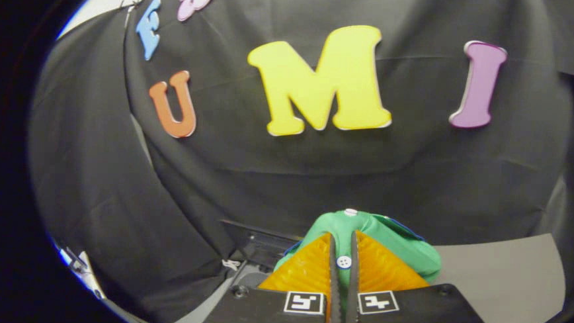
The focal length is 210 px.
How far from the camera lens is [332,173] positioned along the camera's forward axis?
2.144ft

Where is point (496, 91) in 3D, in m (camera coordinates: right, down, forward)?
(0.500, -0.200, 0.300)

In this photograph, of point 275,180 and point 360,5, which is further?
point 275,180

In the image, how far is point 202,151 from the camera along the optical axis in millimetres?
870

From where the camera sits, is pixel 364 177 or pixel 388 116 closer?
pixel 388 116

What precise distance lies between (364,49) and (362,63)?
42 millimetres

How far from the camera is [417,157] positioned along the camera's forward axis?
510mm

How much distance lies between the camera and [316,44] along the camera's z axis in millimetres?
439

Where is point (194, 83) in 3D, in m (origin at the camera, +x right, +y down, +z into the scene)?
(-0.371, -0.314, 0.695)

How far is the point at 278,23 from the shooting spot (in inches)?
17.50

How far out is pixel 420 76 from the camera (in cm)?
38.0

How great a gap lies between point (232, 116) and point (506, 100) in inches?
32.68

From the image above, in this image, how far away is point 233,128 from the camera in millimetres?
718

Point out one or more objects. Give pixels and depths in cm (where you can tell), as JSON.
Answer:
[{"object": "green garment", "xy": [397, 239]}, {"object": "washing machine", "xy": [254, 239], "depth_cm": 48.2}]

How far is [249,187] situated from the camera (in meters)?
0.869

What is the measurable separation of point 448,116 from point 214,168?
0.882 metres

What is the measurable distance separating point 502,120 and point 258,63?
27.64 inches
